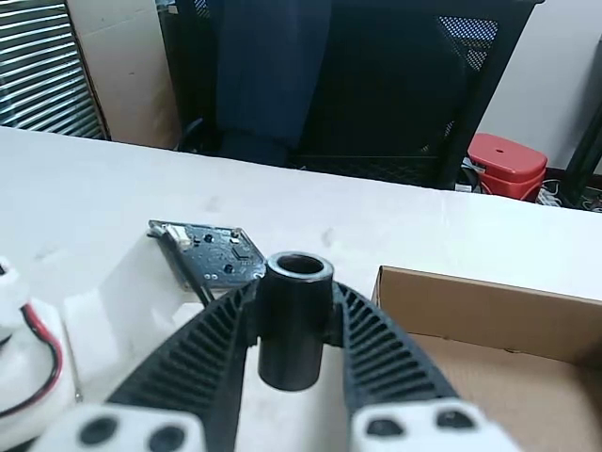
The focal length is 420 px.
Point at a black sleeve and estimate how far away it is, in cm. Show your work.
Position in the image: (293, 319)
Opposite edges: (284, 389), (302, 252)
Span in pixels = sqrt((302 - 284)^2 + (389 - 252)^2) = 138 px
True span ≈ 4.1 cm
Distance from the camera = focal length * true span / span in pixels = 420 * 4.1 / 138 = 12.5 cm
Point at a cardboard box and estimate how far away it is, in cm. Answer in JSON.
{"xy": [489, 330], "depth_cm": 29.5}
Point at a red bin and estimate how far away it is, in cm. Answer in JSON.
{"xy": [505, 167], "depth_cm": 181.1}
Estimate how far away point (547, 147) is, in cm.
225.7
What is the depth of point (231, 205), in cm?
43.0
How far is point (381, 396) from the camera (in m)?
0.084
